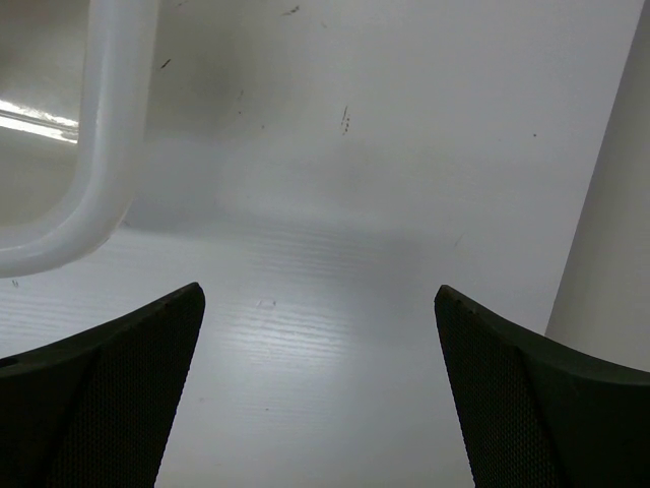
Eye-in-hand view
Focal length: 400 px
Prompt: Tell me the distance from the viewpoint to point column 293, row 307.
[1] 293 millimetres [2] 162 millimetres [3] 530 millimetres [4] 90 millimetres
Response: 1

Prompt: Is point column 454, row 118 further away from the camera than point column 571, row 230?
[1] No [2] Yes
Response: 1

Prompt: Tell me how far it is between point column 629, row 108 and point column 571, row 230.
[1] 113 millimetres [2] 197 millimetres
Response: 1

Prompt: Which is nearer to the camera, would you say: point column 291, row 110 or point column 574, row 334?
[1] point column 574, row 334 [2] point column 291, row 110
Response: 2

